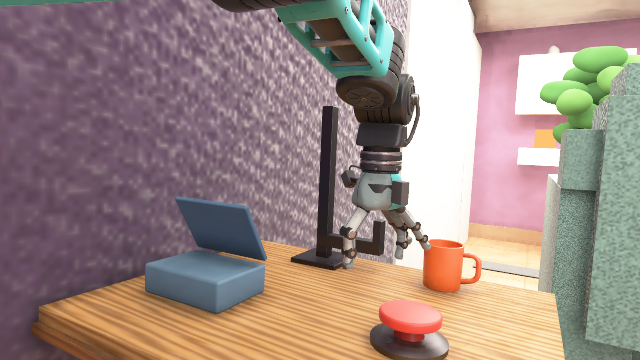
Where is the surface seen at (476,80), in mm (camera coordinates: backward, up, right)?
(-4675, 1184, 1862)

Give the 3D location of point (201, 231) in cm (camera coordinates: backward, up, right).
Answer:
(-78.7, -10.3, -23.7)

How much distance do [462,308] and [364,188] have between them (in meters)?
0.343

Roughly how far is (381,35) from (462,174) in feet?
13.618

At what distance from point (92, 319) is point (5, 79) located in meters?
0.380

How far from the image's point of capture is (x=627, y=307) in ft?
3.991

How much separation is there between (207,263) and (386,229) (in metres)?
1.573

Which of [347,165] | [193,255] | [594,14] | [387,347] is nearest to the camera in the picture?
[387,347]

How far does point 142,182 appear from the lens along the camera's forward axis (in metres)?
0.794

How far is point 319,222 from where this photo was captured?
3.155 ft

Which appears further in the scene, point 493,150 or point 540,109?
point 493,150

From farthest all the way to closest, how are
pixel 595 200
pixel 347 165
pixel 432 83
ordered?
pixel 432 83
pixel 347 165
pixel 595 200

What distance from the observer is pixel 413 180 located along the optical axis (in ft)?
8.310

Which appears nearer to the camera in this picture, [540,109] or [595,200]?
[595,200]

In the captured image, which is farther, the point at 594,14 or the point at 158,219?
the point at 594,14

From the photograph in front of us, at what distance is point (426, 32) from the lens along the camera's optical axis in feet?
8.317

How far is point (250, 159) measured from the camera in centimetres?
109.1

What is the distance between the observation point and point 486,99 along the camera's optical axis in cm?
512.4

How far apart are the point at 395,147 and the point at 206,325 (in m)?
0.390

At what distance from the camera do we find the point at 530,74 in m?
4.593

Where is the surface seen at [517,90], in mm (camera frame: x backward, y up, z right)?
(-4665, 1063, 2345)

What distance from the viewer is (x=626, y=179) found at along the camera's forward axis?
3.945ft

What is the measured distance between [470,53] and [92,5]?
4.114m
